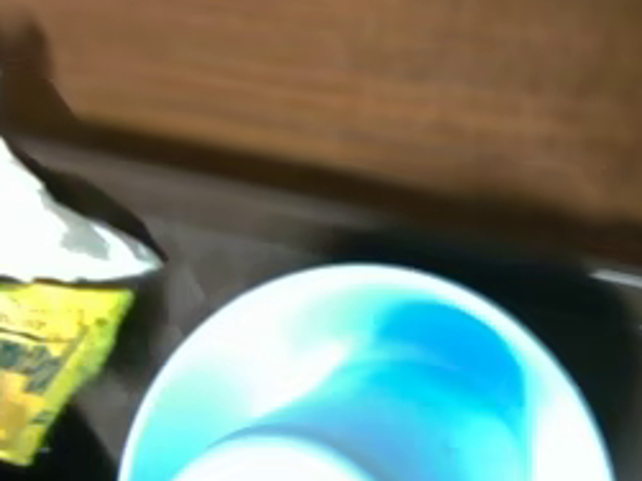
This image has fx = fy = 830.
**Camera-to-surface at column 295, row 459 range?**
6.2 inches

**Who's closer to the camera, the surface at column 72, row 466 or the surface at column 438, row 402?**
the surface at column 438, row 402

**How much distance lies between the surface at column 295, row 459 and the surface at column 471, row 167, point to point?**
4.6 inches

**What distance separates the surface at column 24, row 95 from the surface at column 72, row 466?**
4.8 inches

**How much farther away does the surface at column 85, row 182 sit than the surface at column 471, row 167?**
1.5 inches

